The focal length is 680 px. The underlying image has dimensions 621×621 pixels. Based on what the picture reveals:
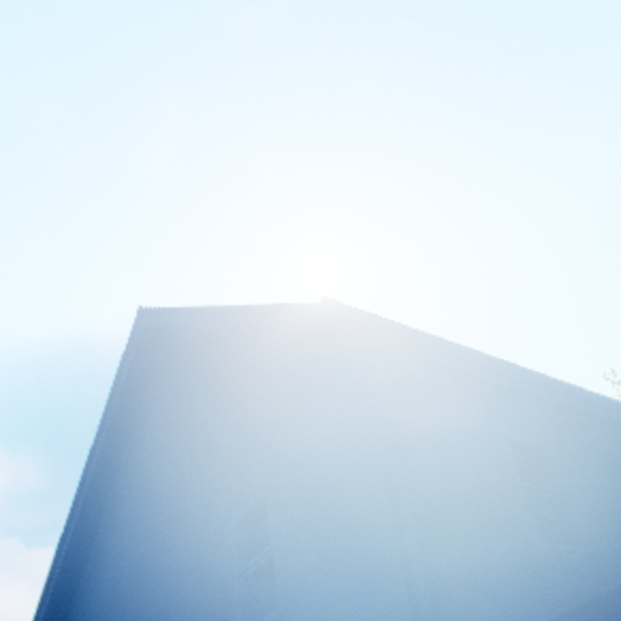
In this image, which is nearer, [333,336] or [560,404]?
[333,336]

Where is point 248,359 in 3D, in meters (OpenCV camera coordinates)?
(-0.86, 0.77, 10.23)

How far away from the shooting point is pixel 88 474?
13.7 meters

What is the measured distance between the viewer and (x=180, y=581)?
33.0 feet

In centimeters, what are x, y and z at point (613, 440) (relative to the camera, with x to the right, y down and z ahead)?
(465, 203, 984)

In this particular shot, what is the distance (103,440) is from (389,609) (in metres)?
8.71

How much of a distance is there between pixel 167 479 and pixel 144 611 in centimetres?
206

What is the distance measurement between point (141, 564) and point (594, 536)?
7.33 m

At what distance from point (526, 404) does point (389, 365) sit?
244 centimetres

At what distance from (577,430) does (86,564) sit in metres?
9.96

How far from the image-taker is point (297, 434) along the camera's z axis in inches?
330

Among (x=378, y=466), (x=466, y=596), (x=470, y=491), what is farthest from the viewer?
(x=470, y=491)

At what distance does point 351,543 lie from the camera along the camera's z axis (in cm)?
684

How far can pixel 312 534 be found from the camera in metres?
7.48

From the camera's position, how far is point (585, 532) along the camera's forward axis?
7948mm

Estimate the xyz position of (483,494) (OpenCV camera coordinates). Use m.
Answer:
(1.95, 2.09, 7.37)

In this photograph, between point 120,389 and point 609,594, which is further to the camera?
point 120,389

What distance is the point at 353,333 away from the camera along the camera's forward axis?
7.68 m

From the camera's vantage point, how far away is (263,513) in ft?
34.8

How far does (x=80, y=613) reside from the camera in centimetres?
1349

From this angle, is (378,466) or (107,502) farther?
(107,502)

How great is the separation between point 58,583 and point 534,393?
9941 mm

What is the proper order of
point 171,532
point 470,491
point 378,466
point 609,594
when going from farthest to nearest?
point 171,532, point 470,491, point 378,466, point 609,594
